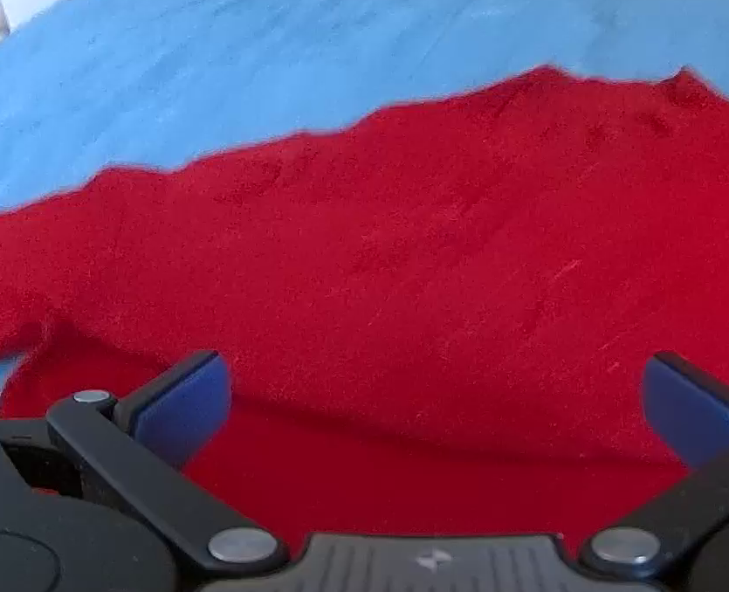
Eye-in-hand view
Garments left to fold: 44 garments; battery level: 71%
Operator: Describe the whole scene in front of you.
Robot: A red piece of fabric, possibly a garment, is spread over a light blue surface. My black gripper is at the bottom of the view, with a blue-padded finger on each side. A small bit of something white shows in the top left corner.
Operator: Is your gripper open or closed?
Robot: My gripper is open.
Operator: The small red knit sweater at (x=511, y=234) and the spot at pixel (x=76, y=410): which one is nearer to the camera?
Robot: the spot at pixel (x=76, y=410)
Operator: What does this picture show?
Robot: It shows a red cloth item lying on a light blue surface, with the two fingers of my gripper in front of it.
Operator: How far is the spot at pixel (x=551, y=195) away from the small red knit sweater at (x=511, y=234)? Write numbers in words.
Robot: one inch
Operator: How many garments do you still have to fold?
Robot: 44 garments
